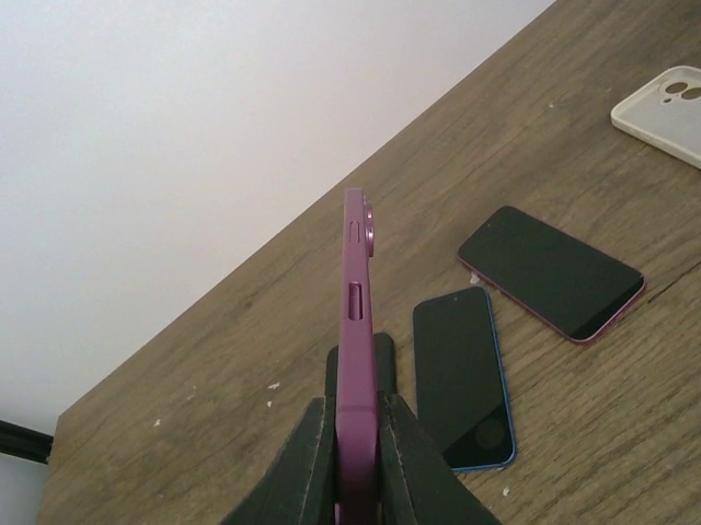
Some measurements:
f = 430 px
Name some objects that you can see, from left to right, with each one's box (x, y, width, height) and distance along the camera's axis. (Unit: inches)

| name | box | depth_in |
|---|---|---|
| blue smartphone | [413, 287, 104, 184] | 13.0 |
| red smartphone | [458, 206, 187, 136] | 12.9 |
| white phone case | [611, 66, 90, 104] | 14.8 |

